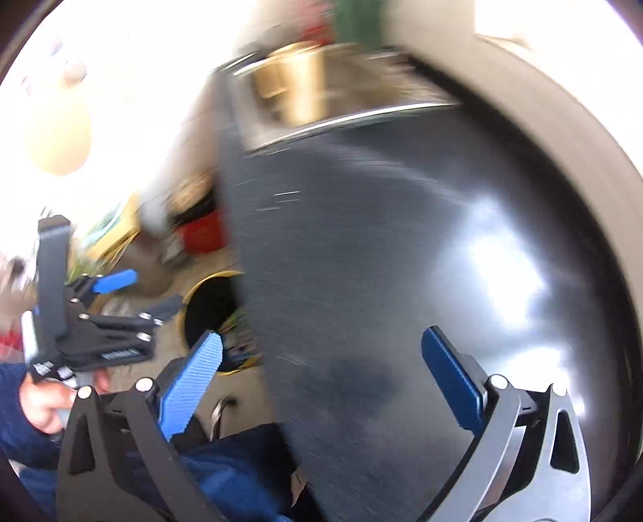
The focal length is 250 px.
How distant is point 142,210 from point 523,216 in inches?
54.64

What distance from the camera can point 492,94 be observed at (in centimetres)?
31.2

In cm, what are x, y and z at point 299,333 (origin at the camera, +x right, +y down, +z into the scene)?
(-2.4, 6.8, 23.5)

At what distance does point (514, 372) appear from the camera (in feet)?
0.609

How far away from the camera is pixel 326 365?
21.9cm

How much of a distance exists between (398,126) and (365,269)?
265 mm

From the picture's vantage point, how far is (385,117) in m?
0.359

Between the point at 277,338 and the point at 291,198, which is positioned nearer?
the point at 277,338

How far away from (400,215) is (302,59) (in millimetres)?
492

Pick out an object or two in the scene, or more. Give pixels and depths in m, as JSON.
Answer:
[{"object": "bin", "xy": [197, 287], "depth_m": 0.563}]

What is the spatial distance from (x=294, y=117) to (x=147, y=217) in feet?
3.450

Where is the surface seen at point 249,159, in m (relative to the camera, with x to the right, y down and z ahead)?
(-0.115, -0.162, 0.349)

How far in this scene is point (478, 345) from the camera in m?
0.206

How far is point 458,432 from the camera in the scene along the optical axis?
0.566ft

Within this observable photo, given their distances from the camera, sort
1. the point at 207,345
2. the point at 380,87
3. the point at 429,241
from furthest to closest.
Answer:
the point at 380,87
the point at 429,241
the point at 207,345

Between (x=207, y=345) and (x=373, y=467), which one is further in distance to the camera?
(x=373, y=467)

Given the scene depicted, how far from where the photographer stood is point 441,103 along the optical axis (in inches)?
14.39

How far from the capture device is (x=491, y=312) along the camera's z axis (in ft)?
0.712
